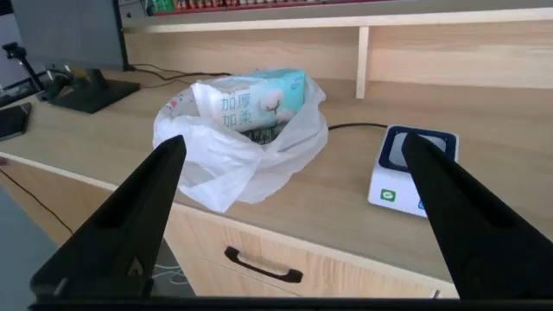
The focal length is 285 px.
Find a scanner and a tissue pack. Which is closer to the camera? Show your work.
Scanner: pixel (393, 183), depth: about 35.7 cm
Tissue pack: pixel (258, 95), depth: about 48.5 cm
Compare the depths: 35.7 < 48.5
Closer to the camera: scanner
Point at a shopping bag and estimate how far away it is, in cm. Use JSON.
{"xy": [230, 176], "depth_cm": 34.9}
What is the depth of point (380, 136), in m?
0.515
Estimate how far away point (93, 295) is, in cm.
5.7
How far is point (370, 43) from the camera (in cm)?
62.9
